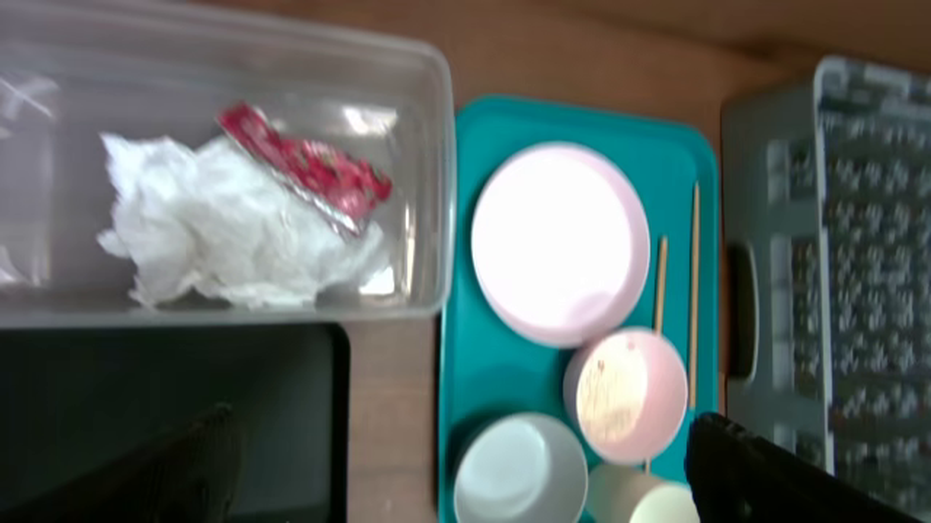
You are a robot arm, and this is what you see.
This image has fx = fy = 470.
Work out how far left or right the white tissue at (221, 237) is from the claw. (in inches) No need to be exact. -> 7 inches left.
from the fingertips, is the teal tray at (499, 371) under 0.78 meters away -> Yes.
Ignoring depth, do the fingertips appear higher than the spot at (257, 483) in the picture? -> Yes.
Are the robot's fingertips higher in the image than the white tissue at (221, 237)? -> No.
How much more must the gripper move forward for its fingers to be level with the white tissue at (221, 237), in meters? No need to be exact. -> 0.24 meters.
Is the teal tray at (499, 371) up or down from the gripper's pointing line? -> Down.
